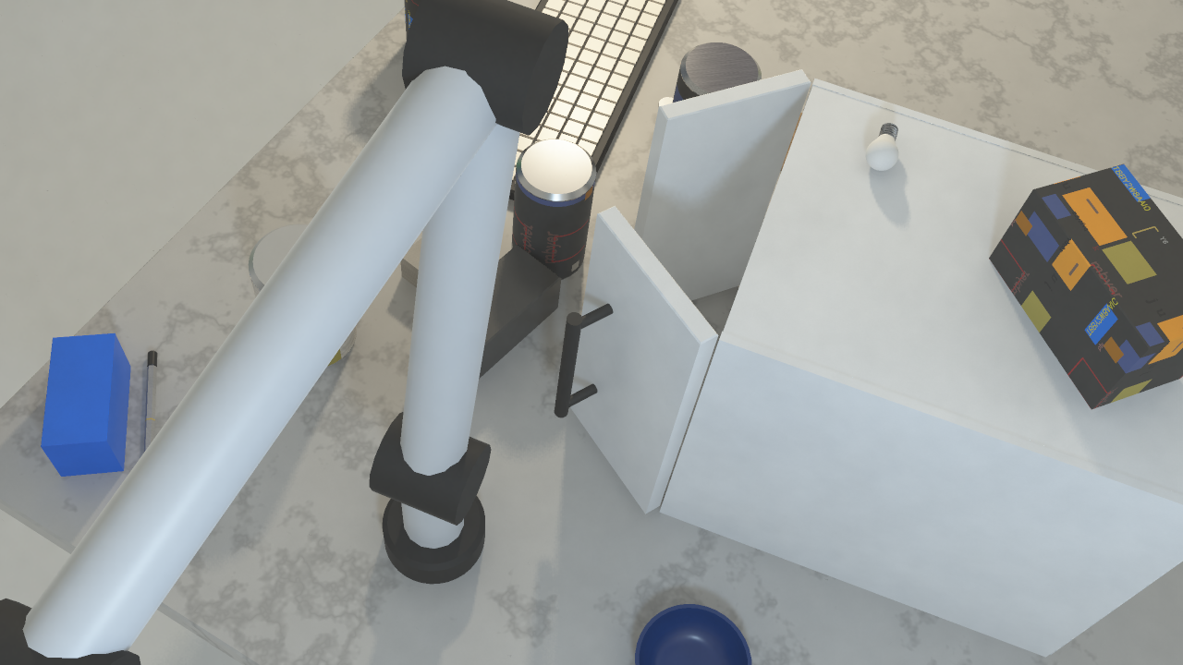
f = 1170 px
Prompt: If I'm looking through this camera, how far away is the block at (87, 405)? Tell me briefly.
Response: About 88.1 cm.

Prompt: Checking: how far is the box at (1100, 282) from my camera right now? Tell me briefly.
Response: Approximately 67.3 cm.

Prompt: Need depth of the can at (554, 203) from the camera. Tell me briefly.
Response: Roughly 94.5 cm.

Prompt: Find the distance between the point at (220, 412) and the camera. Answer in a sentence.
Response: That's 52.3 cm.

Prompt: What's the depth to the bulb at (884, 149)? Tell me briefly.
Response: Approximately 78.2 cm.

